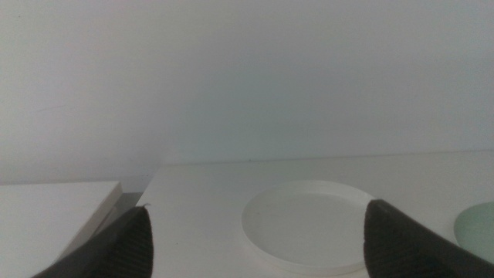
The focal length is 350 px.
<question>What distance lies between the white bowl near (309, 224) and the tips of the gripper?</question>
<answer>Around 353 millimetres</answer>
